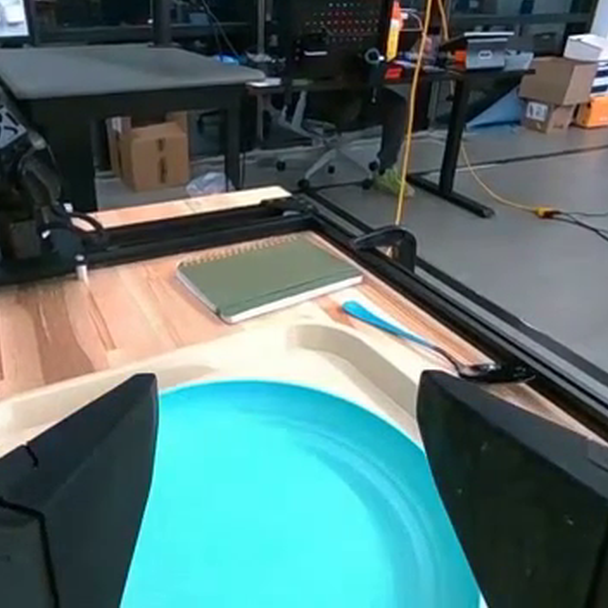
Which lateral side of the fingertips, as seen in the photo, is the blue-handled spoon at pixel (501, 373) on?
right
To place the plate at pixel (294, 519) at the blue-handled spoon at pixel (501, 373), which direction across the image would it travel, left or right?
right
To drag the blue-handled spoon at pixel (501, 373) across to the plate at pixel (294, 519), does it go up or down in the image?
down
